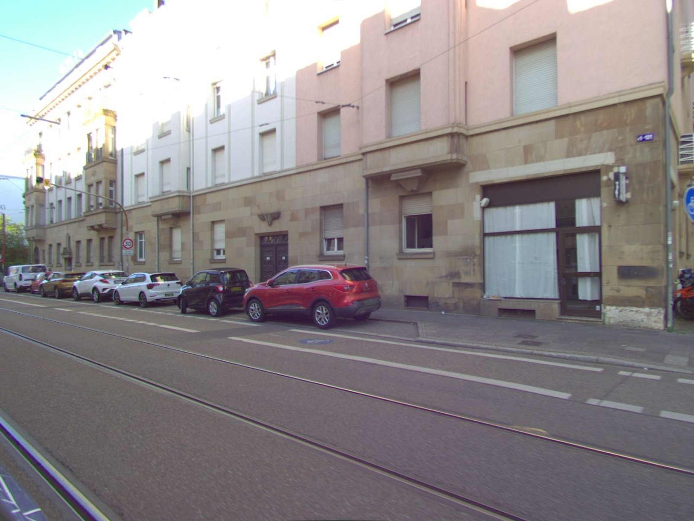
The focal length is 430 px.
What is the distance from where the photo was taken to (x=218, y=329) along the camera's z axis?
11.6 metres

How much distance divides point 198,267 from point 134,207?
868 centimetres

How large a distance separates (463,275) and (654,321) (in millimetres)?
4587

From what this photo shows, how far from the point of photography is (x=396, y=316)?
13084mm

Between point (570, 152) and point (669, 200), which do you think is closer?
point (669, 200)

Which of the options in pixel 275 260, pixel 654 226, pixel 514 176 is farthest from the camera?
pixel 275 260

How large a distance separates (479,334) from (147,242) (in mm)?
22159

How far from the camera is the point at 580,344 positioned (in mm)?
8244

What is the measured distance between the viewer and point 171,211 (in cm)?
2266

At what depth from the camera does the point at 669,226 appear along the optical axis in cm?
988

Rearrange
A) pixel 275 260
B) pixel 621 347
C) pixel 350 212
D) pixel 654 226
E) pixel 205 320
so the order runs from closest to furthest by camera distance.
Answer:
pixel 621 347 → pixel 654 226 → pixel 205 320 → pixel 350 212 → pixel 275 260

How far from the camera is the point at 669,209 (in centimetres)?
990

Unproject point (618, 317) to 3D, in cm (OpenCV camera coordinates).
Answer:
(626, 128, 1009)

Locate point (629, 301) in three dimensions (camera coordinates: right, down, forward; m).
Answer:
(6.43, 0.91, 9.96)

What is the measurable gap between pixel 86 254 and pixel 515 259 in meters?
31.9

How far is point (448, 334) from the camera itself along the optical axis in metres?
9.73

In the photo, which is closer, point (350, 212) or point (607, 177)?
point (607, 177)

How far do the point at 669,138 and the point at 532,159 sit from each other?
9.43 ft

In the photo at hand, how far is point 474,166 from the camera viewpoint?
12413 millimetres

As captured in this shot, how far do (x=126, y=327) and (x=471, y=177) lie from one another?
34.8 feet

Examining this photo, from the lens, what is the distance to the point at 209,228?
21.4m

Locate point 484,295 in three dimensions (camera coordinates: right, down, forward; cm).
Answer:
(390, 96, 1237)

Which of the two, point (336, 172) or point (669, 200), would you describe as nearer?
point (669, 200)
